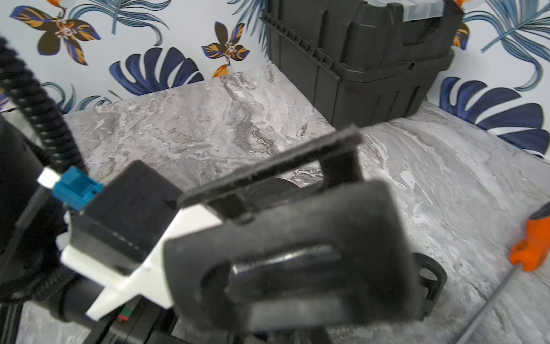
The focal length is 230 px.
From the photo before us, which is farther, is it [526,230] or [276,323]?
[526,230]

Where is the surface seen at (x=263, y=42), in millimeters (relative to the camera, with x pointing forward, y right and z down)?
(670, -37, -358)

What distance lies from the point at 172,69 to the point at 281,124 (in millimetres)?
361

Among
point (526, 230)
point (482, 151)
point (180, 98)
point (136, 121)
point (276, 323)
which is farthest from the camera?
point (180, 98)

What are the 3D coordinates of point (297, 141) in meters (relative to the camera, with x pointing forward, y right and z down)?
(0.400, 0.039, -0.050)

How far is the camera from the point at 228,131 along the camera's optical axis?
0.422 meters

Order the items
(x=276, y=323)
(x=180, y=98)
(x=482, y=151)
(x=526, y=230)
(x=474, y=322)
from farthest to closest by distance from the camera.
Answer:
(x=180, y=98), (x=482, y=151), (x=526, y=230), (x=474, y=322), (x=276, y=323)

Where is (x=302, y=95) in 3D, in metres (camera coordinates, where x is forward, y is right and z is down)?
(0.508, 0.060, -0.160)

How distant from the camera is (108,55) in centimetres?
50.2

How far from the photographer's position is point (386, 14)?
306 millimetres

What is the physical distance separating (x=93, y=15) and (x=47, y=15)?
0.239 ft

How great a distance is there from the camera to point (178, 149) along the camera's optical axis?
15.23 inches

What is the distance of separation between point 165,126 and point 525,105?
0.650 m

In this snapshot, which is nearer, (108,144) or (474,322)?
(474,322)

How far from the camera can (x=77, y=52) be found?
18.56 inches

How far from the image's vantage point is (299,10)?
0.443 m

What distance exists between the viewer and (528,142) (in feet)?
1.358

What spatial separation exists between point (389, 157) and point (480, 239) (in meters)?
0.149

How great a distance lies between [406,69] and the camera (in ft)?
1.198

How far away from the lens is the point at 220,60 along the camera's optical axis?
2.092ft

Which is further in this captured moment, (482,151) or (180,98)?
(180,98)

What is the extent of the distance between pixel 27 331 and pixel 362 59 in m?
0.483

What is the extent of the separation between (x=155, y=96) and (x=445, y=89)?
64.2 cm
